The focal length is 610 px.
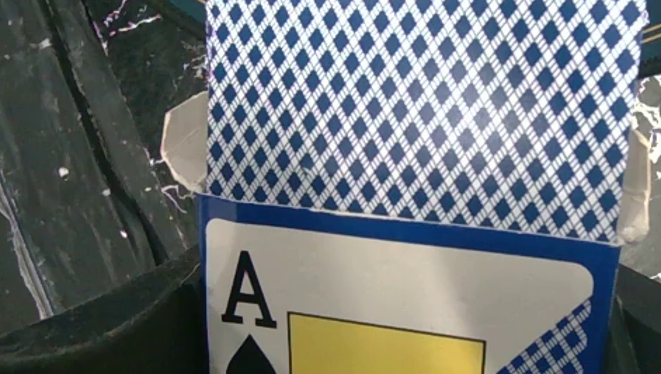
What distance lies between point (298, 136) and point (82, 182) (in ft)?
1.071

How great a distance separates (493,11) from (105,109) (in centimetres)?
33.4

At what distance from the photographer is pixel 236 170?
0.095m

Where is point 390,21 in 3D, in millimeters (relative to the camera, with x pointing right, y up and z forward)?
(9, 23, 83)

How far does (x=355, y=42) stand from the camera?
0.280ft

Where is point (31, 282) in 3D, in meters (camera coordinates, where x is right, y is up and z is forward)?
(-0.178, -0.057, 0.393)

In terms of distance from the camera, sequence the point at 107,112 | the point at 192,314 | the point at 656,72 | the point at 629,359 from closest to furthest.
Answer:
1. the point at 629,359
2. the point at 192,314
3. the point at 656,72
4. the point at 107,112

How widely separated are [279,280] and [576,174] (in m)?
0.047

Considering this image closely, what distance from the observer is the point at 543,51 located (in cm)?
7.8

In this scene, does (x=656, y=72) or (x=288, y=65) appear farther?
(x=656, y=72)

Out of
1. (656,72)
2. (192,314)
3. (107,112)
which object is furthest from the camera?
(107,112)

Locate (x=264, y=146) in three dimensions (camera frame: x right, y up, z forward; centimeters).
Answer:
(-1.0, 0.6, 9.3)

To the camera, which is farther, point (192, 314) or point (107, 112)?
point (107, 112)

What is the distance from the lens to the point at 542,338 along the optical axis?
8.5cm

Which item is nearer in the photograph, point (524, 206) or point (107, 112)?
point (524, 206)

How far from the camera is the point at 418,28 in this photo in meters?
0.082

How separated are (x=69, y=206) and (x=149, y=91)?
8.7cm

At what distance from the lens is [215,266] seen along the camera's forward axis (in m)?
0.100

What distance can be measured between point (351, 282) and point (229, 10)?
1.75 inches

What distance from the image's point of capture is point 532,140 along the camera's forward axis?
0.263ft

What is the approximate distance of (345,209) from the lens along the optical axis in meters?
0.090

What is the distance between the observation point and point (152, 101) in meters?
0.366
